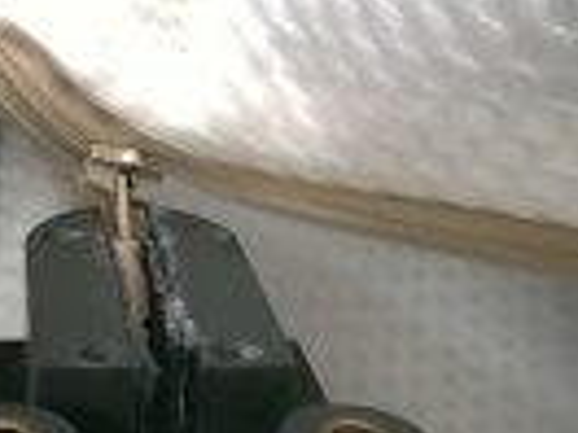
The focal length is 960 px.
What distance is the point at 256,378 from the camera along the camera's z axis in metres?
0.07

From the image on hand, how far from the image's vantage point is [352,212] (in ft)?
0.34

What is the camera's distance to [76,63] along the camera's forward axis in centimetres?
10.5

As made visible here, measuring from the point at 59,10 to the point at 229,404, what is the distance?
2.19 inches

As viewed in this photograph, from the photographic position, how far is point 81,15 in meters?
0.11

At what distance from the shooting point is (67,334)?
0.08m

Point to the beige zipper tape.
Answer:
[545,233]

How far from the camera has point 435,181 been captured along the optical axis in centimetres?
9.9

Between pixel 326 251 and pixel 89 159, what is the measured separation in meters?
0.05

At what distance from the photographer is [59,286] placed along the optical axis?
84mm

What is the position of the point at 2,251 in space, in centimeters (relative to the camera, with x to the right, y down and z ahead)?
(-3.5, 0.4, 11.4)

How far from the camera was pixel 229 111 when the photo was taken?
0.10 meters

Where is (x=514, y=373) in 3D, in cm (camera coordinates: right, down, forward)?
(3.0, 2.2, 14.0)
